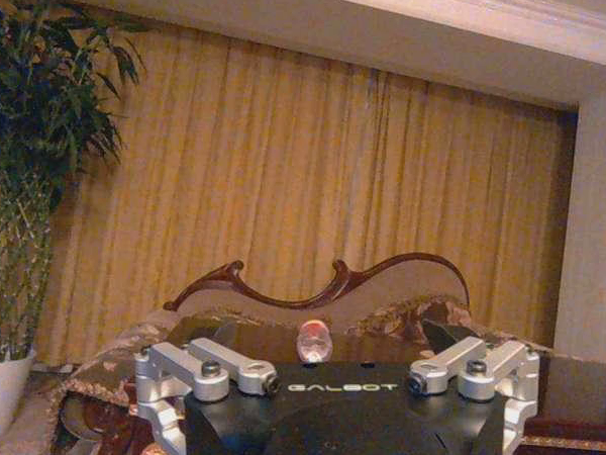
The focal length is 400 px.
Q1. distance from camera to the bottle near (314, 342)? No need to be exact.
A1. 2ft

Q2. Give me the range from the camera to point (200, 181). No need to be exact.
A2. 9ft

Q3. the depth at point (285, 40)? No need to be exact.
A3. 8ft

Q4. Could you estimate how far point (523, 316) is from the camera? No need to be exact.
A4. 10ft

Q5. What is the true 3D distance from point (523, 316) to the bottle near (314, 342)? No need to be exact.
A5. 9ft

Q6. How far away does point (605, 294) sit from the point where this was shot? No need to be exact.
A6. 7ft

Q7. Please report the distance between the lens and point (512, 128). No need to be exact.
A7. 10ft

